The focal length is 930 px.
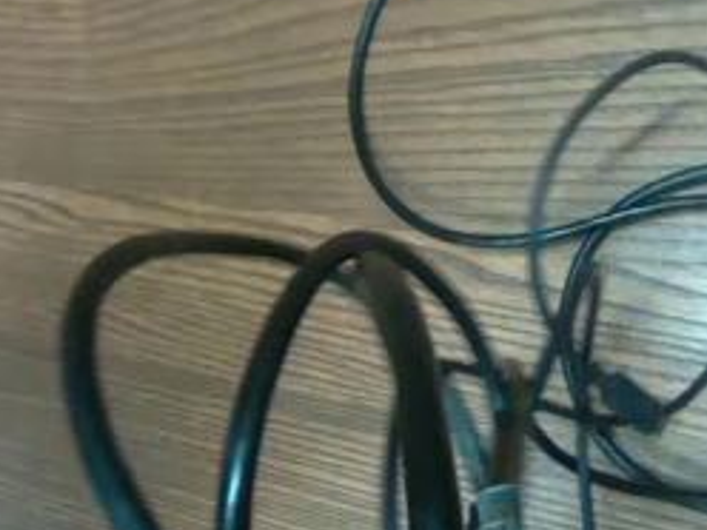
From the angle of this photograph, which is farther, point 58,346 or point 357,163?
point 58,346

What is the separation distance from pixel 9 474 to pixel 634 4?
34.3cm

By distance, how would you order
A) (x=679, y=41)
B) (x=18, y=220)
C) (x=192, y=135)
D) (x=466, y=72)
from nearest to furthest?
1. (x=679, y=41)
2. (x=466, y=72)
3. (x=192, y=135)
4. (x=18, y=220)

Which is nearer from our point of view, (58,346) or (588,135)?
(588,135)

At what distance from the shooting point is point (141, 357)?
421 mm

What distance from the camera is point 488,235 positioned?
0.360 meters

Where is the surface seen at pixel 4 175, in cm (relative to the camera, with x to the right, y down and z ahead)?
(-16.5, -4.3, 46.9)

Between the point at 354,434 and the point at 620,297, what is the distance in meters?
0.119

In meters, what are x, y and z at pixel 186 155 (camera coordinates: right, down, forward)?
(-0.072, -0.049, 0.425)

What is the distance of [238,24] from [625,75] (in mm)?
177

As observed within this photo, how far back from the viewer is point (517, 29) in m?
0.367

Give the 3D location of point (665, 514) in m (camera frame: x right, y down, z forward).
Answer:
(0.112, 0.089, 0.318)

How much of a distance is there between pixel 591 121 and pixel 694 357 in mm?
98

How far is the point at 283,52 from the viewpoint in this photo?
0.412 meters

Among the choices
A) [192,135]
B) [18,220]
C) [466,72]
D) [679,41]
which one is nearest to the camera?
[679,41]

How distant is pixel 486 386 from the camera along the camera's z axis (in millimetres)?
349

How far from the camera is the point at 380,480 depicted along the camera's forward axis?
366mm

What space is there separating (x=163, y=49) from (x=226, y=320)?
5.15 inches

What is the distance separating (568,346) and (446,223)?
0.229 ft

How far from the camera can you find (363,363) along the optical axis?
37.6 cm

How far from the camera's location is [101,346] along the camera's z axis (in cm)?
43.1

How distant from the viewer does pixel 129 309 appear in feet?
1.403
